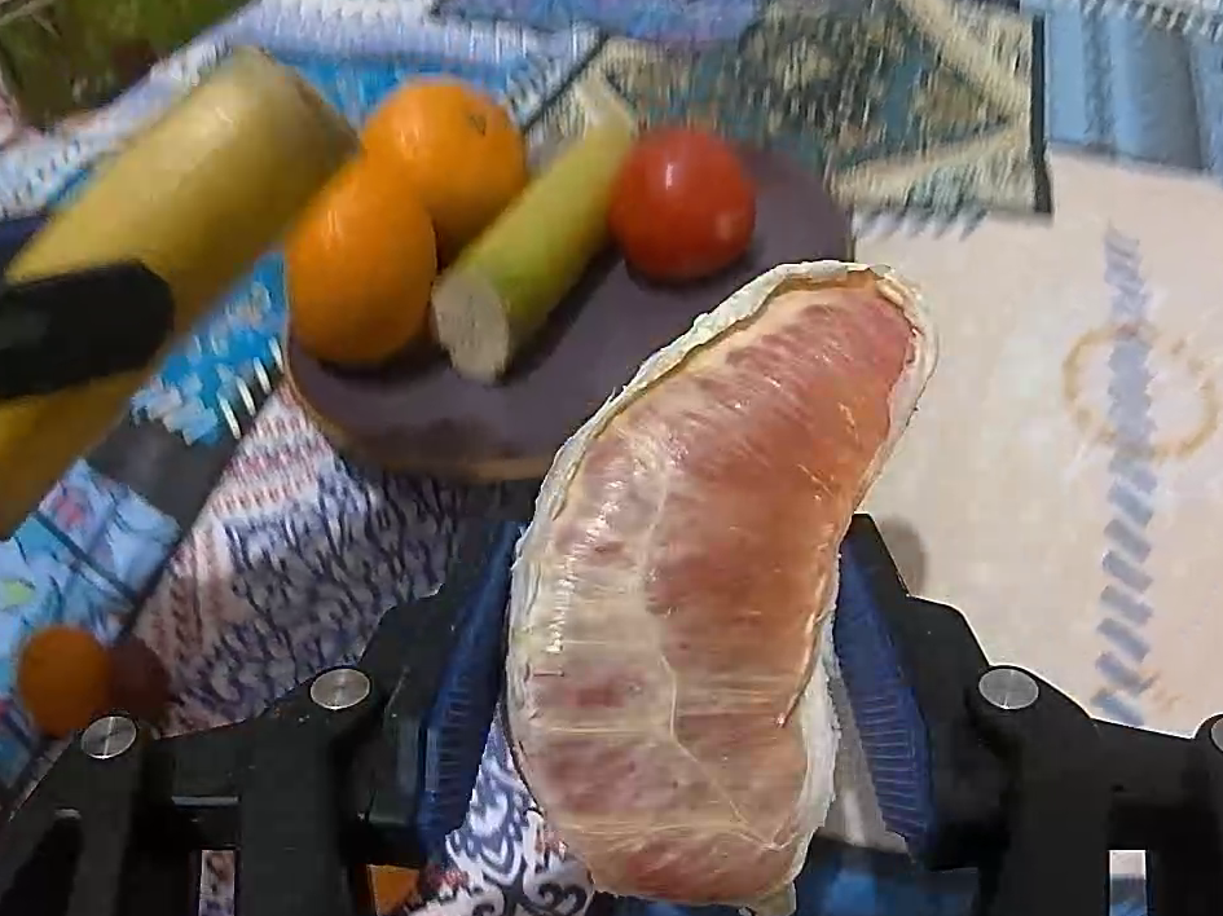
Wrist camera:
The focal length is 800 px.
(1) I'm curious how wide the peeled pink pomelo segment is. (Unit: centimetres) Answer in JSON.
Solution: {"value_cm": 4}
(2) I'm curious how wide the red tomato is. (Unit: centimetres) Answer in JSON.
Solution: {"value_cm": 5}
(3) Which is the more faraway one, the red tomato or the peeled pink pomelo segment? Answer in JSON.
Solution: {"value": "red tomato"}
